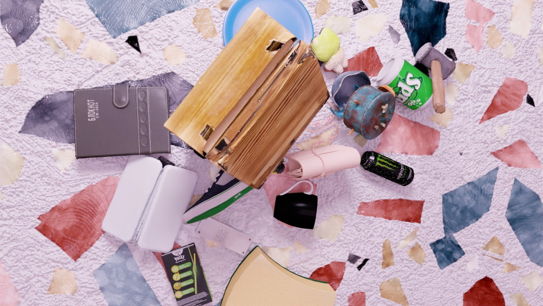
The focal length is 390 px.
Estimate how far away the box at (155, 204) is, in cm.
90.7
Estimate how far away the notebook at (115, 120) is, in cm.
89.4
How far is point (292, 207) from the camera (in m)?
0.91
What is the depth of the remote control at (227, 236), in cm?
96.3
